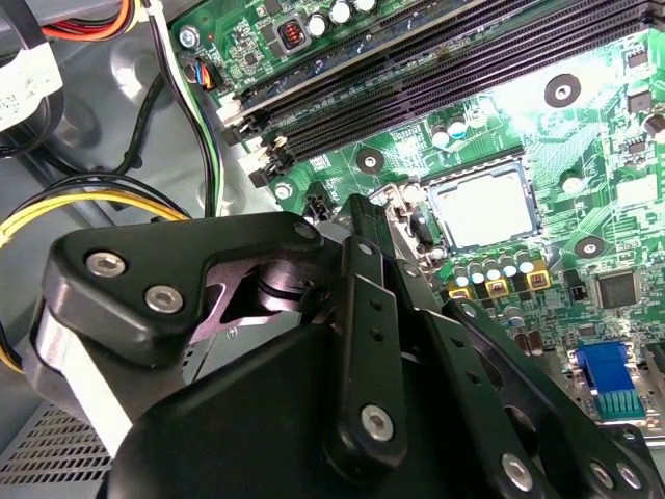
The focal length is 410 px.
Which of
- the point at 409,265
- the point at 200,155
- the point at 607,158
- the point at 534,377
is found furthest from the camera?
the point at 200,155

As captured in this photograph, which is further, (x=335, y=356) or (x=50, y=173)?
(x=50, y=173)

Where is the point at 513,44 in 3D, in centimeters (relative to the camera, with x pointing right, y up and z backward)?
(6.1, 6.8, -13.6)

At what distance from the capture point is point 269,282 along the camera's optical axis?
0.11 m

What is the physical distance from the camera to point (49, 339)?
73mm

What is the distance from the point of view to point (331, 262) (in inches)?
4.55

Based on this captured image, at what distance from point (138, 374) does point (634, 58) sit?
172mm

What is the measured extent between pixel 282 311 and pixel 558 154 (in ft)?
0.41

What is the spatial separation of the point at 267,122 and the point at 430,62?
0.217ft

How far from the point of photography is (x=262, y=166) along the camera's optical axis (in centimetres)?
16.8

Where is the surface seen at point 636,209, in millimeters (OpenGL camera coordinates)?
(127, 16, -169)

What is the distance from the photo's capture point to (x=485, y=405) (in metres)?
0.08

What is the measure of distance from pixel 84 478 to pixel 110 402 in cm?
8.4

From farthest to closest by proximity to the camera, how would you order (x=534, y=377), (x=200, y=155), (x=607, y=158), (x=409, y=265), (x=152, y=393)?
(x=200, y=155) → (x=607, y=158) → (x=409, y=265) → (x=534, y=377) → (x=152, y=393)

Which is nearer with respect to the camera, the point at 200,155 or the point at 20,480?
the point at 20,480

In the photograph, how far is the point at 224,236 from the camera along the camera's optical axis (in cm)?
9.5

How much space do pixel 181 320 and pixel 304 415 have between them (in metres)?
0.03

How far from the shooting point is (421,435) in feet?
0.24

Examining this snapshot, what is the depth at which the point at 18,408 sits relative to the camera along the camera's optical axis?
0.17m

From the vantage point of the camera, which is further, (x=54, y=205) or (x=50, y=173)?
(x=50, y=173)

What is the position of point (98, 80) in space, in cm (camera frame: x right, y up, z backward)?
(-10.7, 7.7, -18.7)

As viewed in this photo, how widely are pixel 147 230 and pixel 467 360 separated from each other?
73 millimetres

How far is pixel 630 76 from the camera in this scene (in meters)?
0.14
